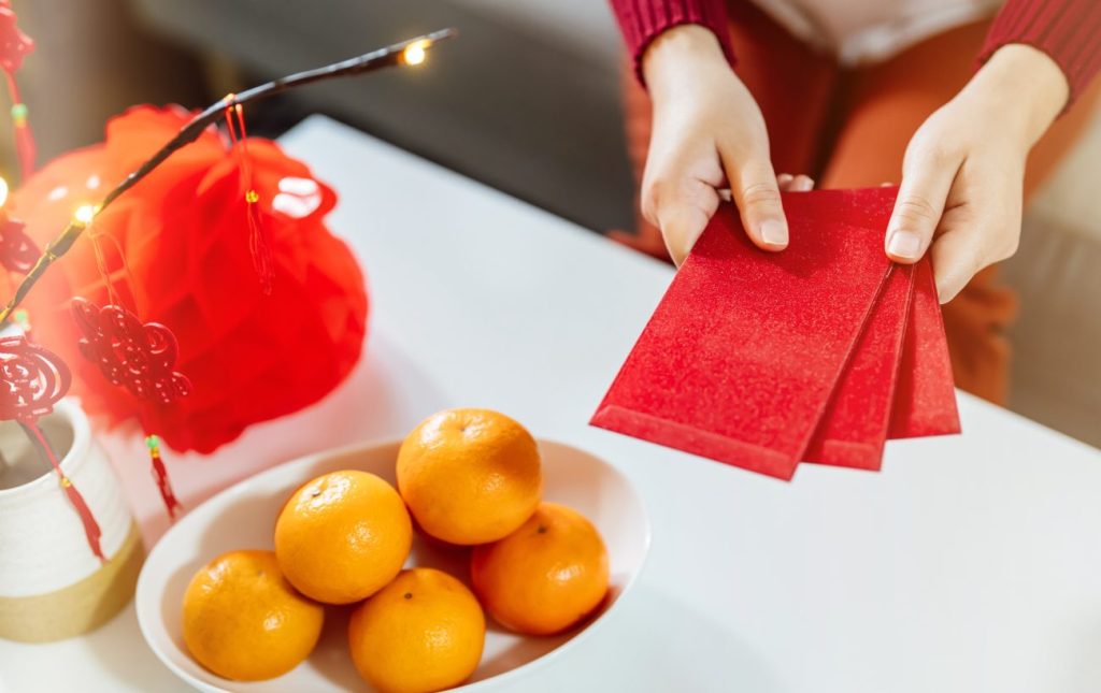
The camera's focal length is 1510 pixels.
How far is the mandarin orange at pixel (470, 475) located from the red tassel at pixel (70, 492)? 7.1 inches.
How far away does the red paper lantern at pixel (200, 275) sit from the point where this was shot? 29.3 inches.
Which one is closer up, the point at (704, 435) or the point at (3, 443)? The point at (704, 435).
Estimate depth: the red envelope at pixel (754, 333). 25.0 inches.
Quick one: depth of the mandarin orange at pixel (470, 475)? 27.0 inches.
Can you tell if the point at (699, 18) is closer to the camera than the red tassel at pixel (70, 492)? No.
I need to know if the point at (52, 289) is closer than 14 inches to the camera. No.
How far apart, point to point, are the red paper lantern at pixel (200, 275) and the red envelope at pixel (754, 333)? 11.1 inches.
